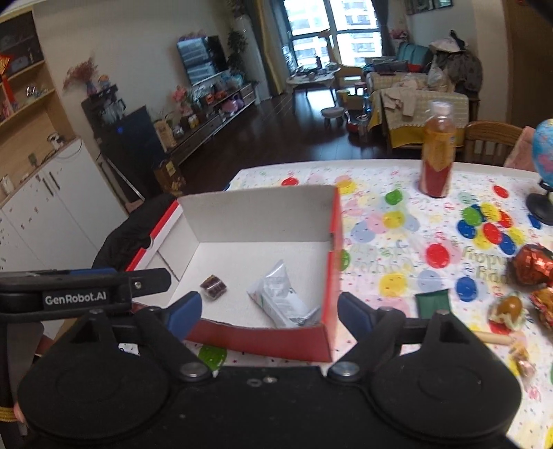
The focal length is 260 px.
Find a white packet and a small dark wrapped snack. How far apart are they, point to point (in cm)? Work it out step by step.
White packet: at (282, 298), depth ≈ 33.8 cm
Small dark wrapped snack: at (213, 286), depth ≈ 37.6 cm
Difference across the image ≈ 10.1 cm
Depth difference = 37.6 - 33.8 = 3.8 cm
Straight-line distance = √(difference across the image² + depth difference²) = √(10.1² + 3.8²) = 10.8 cm
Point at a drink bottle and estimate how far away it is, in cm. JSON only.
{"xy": [437, 152], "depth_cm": 37.0}
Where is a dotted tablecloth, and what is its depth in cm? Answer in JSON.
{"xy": [390, 221], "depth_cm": 41.6}
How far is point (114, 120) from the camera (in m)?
1.815
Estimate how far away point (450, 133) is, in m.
0.339
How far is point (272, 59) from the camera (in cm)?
393.7
